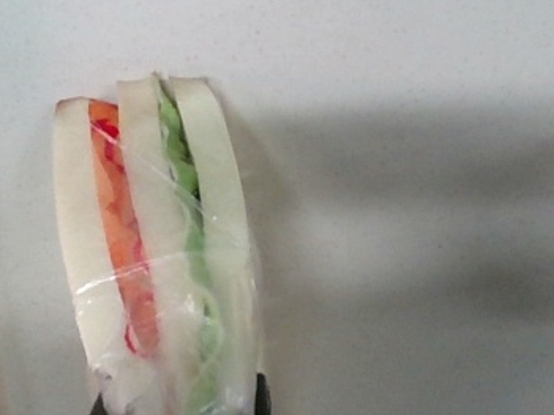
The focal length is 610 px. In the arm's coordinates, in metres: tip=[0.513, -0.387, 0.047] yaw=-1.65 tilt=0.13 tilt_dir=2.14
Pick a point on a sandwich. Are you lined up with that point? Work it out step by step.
Sandwich: pixel (158, 250)
Spot straight below the gripper: (178, 377)
Gap right in the image ≈ -0.002 m
Gap up in the image ≈ 0.041 m
Image right, in the arm's axes = (cos(yaw), sin(yaw)) = (cos(-1.65), sin(-1.65)) = (-0.079, -0.997)
Image up, in the arm's axes = (-sin(yaw), cos(yaw)) = (0.997, -0.079)
Move = gap right × image right + gap up × image up = -0.002 × (-0.079, -0.997) + 0.041 × (0.997, -0.079) = (0.041, -0.001) m
Target = tip + move = (0.513, -0.387) + (0.041, -0.001) = (0.554, -0.388) m
Length of the move = √(0.041² + (-0.001)²) = 0.041 m
Lined up (within 0.02 m)? 0.041 ≥ 0.02, so no
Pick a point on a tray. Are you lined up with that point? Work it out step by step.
Tray: pixel (472, 30)
Spot straight below the gripper: (178, 377)
Gap right in the image ≈ 0.080 m
Gap up in the image ≈ 0.090 m
Image right, in the arm's axes = (cos(yaw), sin(yaw)) = (cos(-1.65), sin(-1.65)) = (-0.079, -0.997)
Image up, in the arm's axes = (-sin(yaw), cos(yaw)) = (0.997, -0.079)
Move = gap right × image right + gap up × image up = 0.080 × (-0.079, -0.997) + 0.090 × (0.997, -0.079) = (0.083, -0.087) m
Target = tip + move = (0.513, -0.387) + (0.083, -0.087) = (0.596, -0.474) m
Length of the move = √(0.083² + (-0.087)²) = 0.120 m
Lined up (within 0.02 m)? 0.120 ≥ 0.02, so no
